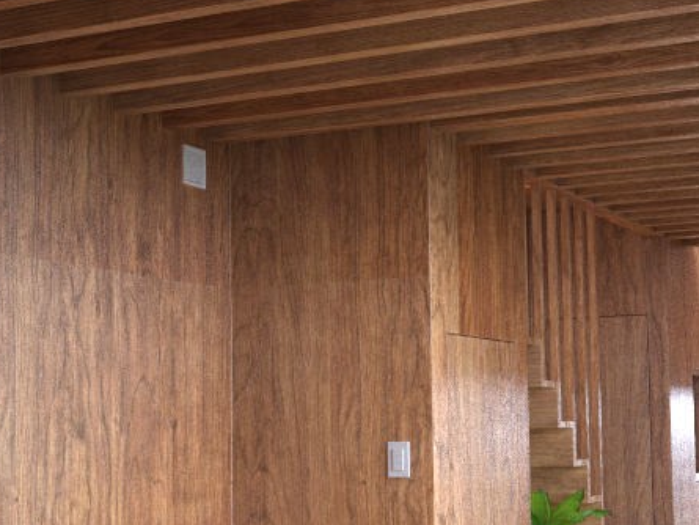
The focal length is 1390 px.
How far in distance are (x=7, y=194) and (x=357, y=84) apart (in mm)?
1116

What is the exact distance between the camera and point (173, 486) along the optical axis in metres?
4.90

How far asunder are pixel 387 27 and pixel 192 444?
71.1 inches

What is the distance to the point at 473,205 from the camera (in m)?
5.35

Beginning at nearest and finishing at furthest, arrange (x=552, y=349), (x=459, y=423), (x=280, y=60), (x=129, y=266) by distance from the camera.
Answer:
(x=280, y=60) < (x=129, y=266) < (x=459, y=423) < (x=552, y=349)

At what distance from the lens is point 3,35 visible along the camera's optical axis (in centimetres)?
390

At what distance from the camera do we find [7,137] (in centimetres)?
426

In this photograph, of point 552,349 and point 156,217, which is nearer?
point 156,217

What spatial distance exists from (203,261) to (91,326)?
0.71 m

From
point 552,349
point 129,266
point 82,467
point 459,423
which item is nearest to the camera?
point 82,467

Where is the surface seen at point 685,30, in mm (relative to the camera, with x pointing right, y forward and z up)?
(940, 3870, 647)

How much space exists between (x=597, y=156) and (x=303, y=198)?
4.13ft

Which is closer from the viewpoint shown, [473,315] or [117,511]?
[117,511]

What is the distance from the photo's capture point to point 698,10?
3.62m

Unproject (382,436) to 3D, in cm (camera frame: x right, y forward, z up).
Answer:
(12, 497, -62)

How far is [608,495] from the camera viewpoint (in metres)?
7.96

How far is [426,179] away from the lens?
4.99 m

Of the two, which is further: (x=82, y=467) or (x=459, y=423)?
(x=459, y=423)

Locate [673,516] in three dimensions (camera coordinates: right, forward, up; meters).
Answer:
(1.84, 7.77, -1.44)

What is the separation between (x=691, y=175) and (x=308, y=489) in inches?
88.1

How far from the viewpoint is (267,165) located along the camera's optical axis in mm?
5303

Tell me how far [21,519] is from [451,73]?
1.92 meters

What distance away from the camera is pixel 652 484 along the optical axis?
842 cm
